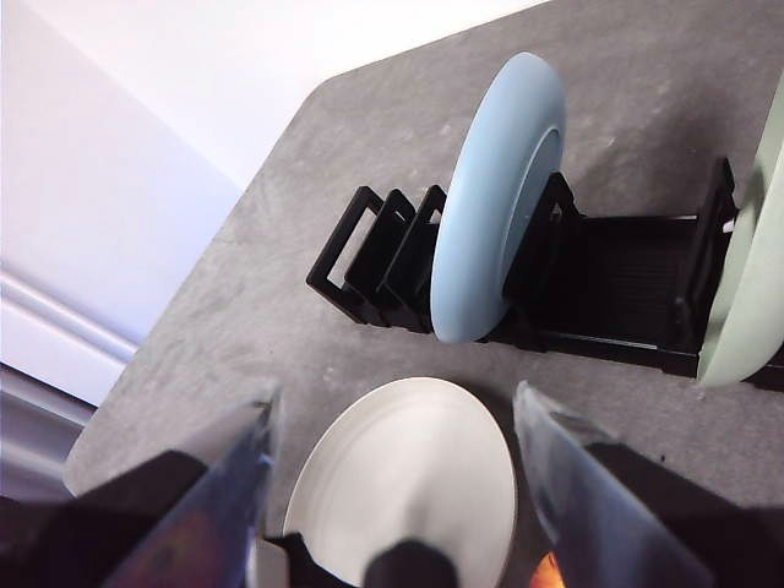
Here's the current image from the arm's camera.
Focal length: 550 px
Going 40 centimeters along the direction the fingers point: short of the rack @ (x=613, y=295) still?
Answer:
No
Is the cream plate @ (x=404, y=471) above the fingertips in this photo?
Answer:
No.
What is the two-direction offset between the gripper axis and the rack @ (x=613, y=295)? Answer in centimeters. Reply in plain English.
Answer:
The sideways and vertical offset from the gripper's axis to the rack @ (x=613, y=295) is 15.3 centimeters right and 7.4 centimeters down.
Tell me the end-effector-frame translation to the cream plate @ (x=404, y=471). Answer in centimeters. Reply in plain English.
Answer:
Using the gripper's own axes, the move from the fingertips to the cream plate @ (x=404, y=471) is 0.3 centimeters right, 21.2 centimeters down and 23.4 centimeters forward.
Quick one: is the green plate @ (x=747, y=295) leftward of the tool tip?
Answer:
No
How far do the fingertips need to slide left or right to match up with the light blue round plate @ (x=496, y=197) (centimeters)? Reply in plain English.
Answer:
The left/right gap between the gripper fingers and the light blue round plate @ (x=496, y=197) measures 5.2 centimeters right.
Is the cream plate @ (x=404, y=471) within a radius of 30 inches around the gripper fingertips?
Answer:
Yes
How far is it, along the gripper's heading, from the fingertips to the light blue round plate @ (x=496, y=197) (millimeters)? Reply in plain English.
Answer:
The approach-axis offset between the TCP and the light blue round plate @ (x=496, y=197) is 180 millimeters.
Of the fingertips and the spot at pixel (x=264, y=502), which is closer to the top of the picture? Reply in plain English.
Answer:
The fingertips are closer to the top edge than the spot at pixel (x=264, y=502).
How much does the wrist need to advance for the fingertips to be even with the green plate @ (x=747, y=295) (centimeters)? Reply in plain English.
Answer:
Looking down the gripper's axis, the fingertips are behind the green plate @ (x=747, y=295) by 7.6 centimeters.
